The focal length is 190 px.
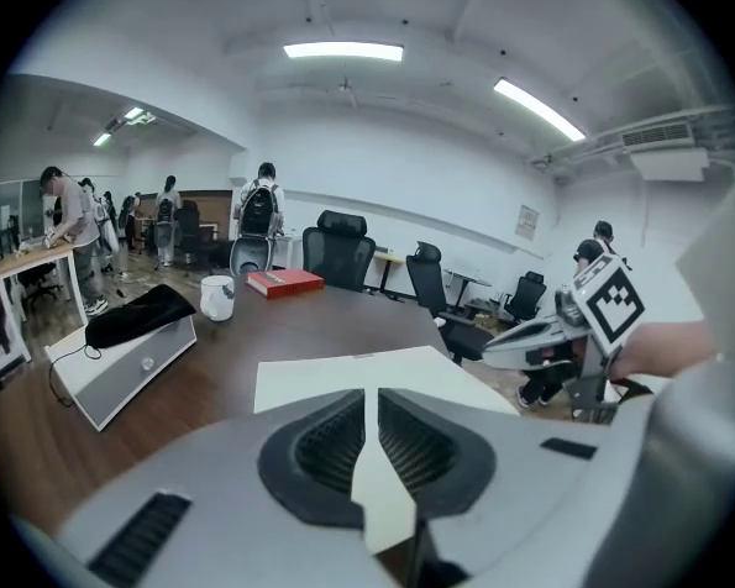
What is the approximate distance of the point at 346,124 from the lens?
7.921 ft

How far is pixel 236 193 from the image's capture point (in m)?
2.856

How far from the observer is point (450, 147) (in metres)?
2.418

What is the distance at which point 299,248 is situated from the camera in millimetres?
3149

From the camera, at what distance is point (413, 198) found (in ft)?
8.994

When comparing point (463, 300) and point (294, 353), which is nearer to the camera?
point (294, 353)

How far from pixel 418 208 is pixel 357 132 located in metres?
1.600

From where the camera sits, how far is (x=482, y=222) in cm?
274.7

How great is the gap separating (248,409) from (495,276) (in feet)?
12.459

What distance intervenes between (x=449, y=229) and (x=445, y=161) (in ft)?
3.696

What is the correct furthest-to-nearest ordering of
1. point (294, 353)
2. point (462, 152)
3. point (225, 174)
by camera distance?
point (225, 174) → point (462, 152) → point (294, 353)

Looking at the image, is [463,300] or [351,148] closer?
[351,148]

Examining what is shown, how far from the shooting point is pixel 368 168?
264.6cm

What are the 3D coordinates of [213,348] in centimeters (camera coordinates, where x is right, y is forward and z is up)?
(-30.1, 29.4, -10.7)

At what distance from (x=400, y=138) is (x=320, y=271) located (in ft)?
8.981

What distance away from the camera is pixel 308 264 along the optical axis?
4.129 ft

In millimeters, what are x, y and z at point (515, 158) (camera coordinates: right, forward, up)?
(2603, 2321, 2395)

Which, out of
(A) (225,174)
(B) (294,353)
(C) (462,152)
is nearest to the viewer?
(B) (294,353)

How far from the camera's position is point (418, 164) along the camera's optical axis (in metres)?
2.562

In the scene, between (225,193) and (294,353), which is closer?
(294,353)

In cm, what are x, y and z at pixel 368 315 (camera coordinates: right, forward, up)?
(0.4, 59.8, -7.0)

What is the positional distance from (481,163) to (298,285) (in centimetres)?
352.3

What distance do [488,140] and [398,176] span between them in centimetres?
176.8
